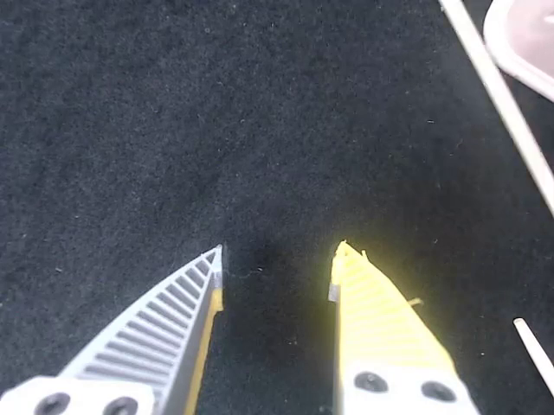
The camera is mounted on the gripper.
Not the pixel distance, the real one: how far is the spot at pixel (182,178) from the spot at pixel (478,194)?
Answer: 0.118m
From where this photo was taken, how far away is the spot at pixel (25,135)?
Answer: 0.141m
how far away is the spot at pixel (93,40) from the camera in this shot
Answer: 0.146m
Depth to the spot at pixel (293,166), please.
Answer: 0.152m
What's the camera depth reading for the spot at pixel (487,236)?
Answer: 0.159m
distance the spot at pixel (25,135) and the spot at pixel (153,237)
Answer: 0.058m
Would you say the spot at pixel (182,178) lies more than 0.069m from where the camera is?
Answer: Yes
